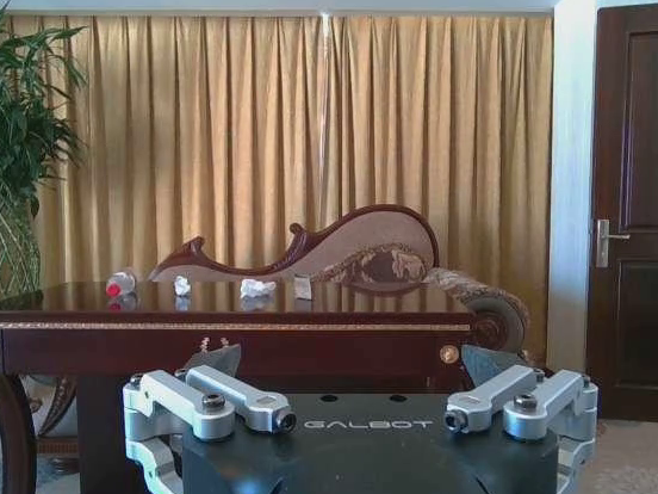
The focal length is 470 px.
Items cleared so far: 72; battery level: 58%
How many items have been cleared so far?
72 items
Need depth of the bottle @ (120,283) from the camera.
~1.25m
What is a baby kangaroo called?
A joey
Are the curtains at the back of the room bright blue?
No, they are gold
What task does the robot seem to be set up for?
It seems to be about to clear small items, such as crumpled white scraps, off a table.
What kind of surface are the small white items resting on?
A dark, shiny wooden table
